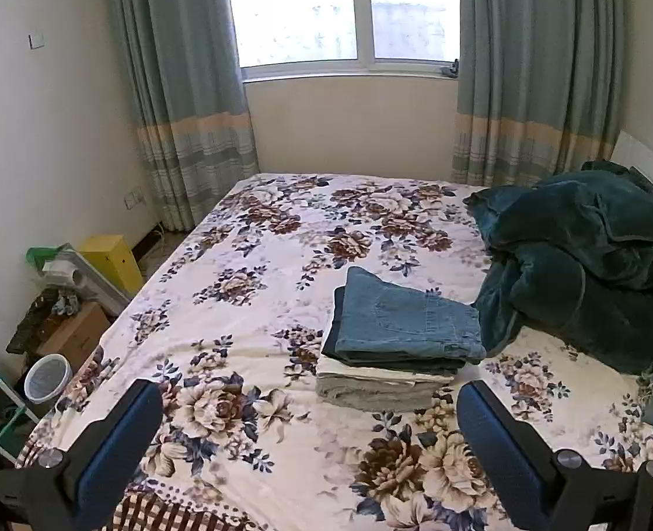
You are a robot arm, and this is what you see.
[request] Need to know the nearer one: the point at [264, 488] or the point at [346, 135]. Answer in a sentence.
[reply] Depth-wise, of the point at [264, 488] and the point at [346, 135], the nearer is the point at [264, 488].
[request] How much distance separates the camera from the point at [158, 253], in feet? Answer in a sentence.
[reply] The point at [158, 253] has a depth from the camera of 7.7 ft.
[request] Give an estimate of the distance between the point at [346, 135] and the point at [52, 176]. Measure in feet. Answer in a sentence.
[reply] The distance of the point at [346, 135] from the point at [52, 176] is about 5.6 ft.
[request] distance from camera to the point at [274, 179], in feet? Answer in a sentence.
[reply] The distance from the camera to the point at [274, 179] is 5.6 ft.
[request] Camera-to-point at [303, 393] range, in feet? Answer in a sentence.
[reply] The distance between the lens and the point at [303, 393] is 2.5 ft.
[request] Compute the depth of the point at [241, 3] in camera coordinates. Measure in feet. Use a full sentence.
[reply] The camera's distance to the point at [241, 3] comes out to 5.9 ft.
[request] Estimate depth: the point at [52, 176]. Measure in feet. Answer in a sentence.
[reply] Seen from the camera, the point at [52, 176] lies at a depth of 4.9 ft.
